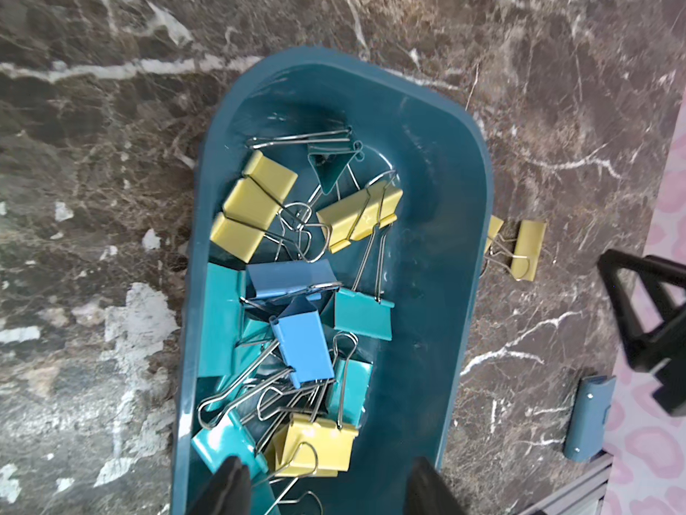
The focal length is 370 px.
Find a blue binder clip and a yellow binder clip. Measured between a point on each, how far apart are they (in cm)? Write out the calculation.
Blue binder clip: at (296, 326), depth ≈ 20.8 cm
Yellow binder clip: at (365, 209), depth ≈ 22.1 cm
Offset across the image ≈ 7.5 cm
Depth offset = 22.1 − 20.8 = 1.3 cm
Distance = √(offset across the image² + depth offset²) = √(7.5² + 1.3²) = 7.6 cm
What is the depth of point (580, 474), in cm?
55.8
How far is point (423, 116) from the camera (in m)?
0.19
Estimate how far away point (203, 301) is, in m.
0.14
